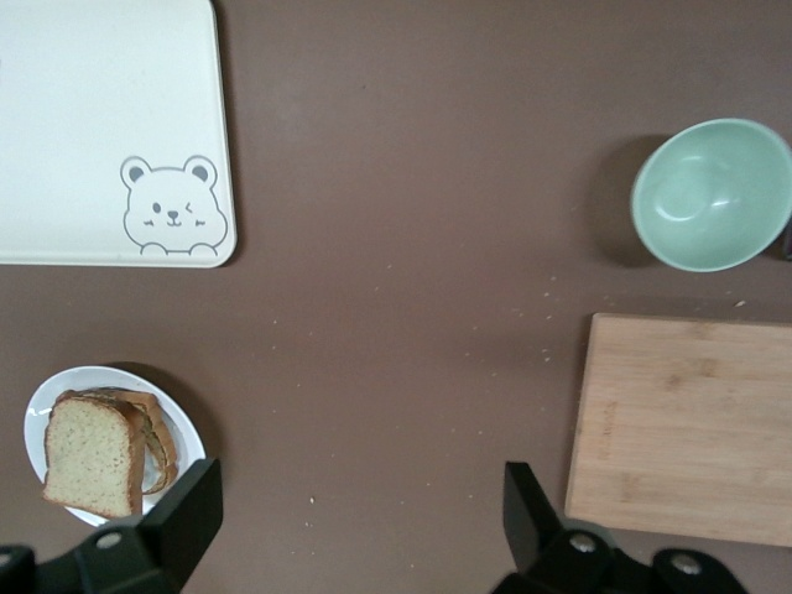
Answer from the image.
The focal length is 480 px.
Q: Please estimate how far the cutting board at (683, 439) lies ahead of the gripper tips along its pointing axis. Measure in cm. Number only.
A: 29.9
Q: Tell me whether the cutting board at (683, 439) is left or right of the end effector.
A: right
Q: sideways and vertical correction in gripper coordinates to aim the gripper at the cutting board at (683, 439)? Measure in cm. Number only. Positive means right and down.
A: (30.0, 11.7)
